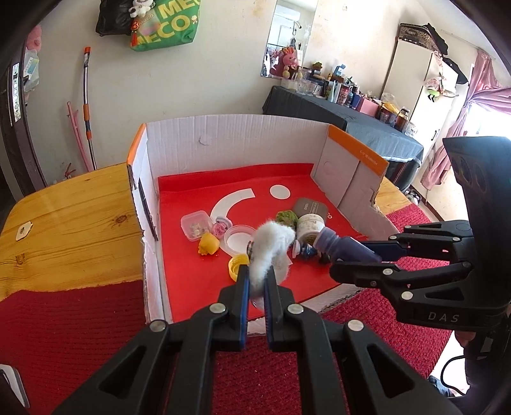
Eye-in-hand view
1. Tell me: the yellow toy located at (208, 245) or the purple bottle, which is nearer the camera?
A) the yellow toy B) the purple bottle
B
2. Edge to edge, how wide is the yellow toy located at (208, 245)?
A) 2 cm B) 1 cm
A
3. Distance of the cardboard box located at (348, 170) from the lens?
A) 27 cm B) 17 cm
A
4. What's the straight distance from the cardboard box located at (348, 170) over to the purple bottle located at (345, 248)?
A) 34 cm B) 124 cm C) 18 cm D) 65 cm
C
